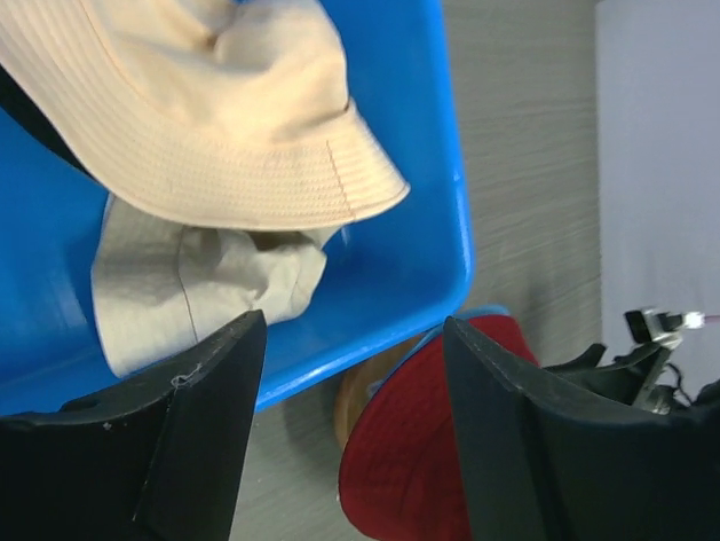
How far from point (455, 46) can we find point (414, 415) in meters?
0.383

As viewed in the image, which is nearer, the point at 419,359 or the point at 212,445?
the point at 212,445

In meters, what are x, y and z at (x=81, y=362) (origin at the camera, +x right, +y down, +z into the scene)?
(-0.192, 0.064, 0.306)

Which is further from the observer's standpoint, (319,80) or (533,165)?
(533,165)

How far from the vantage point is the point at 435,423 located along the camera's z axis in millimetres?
309

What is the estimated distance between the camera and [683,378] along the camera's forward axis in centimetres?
68.8

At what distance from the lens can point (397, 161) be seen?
352 mm

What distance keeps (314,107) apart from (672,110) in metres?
0.570

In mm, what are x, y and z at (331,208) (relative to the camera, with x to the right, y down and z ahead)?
(-19, -42, 299)

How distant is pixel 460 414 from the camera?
0.408 feet

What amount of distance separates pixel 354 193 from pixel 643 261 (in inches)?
23.16

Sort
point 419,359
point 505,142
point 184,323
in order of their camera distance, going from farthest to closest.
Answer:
point 505,142
point 419,359
point 184,323

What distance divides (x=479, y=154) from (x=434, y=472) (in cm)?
35.6

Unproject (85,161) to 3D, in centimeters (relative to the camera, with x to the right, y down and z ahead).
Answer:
(-14.2, -5.6, 22.8)

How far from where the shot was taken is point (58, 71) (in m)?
0.222

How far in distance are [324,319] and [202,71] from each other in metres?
0.181

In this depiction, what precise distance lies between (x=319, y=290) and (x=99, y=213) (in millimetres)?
173

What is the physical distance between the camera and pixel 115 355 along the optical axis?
0.804 ft

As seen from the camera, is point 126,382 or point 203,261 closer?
point 126,382

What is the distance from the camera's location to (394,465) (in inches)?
12.42

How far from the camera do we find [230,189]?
0.278m

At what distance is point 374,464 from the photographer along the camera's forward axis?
1.054ft

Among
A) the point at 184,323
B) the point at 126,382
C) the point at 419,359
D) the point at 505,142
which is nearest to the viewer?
the point at 126,382
